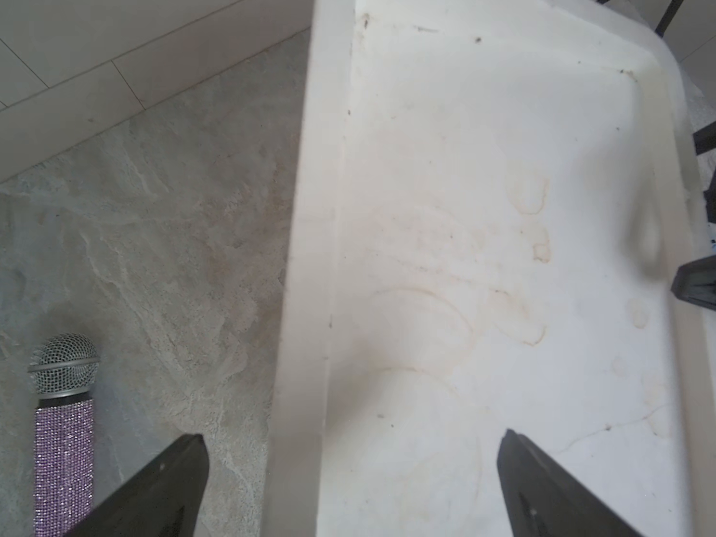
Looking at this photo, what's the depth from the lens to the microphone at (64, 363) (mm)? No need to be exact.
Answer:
276
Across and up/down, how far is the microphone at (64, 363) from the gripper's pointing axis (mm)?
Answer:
left by 248, then down by 109
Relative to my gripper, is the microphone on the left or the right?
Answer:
left
